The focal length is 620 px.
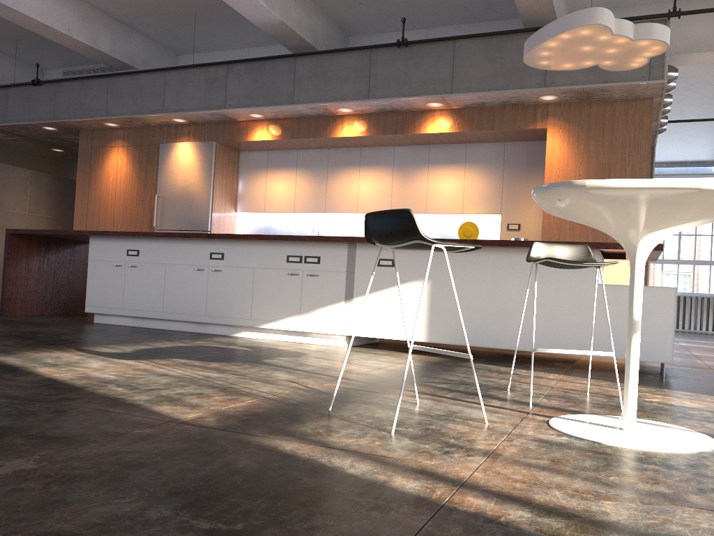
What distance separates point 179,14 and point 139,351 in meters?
5.60

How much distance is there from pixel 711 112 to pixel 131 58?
9.54m

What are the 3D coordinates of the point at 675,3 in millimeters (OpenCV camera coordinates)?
(2799, -2668, 5924)

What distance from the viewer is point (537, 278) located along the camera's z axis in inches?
189

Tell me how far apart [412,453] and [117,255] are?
17.5ft

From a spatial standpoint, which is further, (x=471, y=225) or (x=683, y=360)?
(x=471, y=225)

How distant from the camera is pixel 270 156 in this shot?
8.86 metres

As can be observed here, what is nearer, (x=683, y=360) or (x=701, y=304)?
(x=683, y=360)

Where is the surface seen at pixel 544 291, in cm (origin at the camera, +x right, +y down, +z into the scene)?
(125, 8, 479)

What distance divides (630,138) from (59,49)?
27.8ft

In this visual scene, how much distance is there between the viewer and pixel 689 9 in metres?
6.92

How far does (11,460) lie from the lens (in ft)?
5.39

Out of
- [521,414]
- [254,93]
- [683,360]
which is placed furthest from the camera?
[254,93]

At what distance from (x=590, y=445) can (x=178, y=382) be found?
1939 mm

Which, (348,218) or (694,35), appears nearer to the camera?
(694,35)

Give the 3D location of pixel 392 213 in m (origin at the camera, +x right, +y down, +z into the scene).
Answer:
(0.04, -0.27, 2.40)

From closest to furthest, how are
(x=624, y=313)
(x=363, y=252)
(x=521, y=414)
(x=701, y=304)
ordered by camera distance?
(x=521, y=414) → (x=624, y=313) → (x=363, y=252) → (x=701, y=304)

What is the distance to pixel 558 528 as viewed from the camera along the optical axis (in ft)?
4.53

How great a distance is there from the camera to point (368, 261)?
211 inches

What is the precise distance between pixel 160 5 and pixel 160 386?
662 cm

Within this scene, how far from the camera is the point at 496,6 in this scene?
7350mm

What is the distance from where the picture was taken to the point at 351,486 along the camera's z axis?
5.22 ft

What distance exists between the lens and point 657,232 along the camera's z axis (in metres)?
2.38
